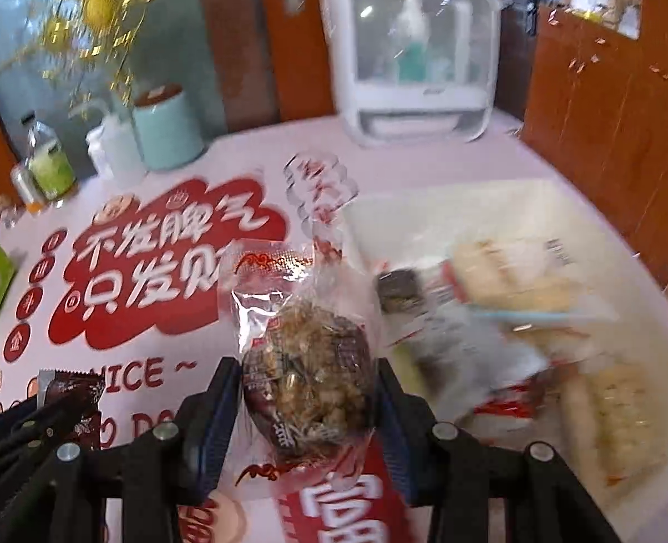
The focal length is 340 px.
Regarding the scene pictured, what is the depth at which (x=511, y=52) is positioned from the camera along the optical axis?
2.153 m

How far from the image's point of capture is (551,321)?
0.683 ft

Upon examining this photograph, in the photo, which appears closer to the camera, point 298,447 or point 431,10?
point 298,447

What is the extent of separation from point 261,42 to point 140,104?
0.831 ft

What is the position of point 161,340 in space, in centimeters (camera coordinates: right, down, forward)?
(-16.9, 6.8, 29.8)

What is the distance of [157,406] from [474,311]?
271 millimetres

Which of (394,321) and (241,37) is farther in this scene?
(241,37)

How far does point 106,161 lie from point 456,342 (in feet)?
1.999

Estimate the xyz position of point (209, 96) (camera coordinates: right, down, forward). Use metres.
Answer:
(-0.243, -0.355, 0.585)

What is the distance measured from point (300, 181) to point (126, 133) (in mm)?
318

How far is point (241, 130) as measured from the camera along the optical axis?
0.655 meters

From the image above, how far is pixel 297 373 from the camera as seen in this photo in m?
0.100

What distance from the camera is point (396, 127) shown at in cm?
50.5

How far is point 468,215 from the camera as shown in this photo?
12.62 inches

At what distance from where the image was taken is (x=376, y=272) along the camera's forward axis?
33.7cm

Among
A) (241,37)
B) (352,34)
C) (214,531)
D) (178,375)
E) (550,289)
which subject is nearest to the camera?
(214,531)

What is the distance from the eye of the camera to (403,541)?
17.9cm

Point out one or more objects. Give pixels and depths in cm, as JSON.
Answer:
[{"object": "white bin", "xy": [442, 207], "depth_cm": 30.8}, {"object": "nut bag", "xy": [310, 373], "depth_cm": 9.9}]
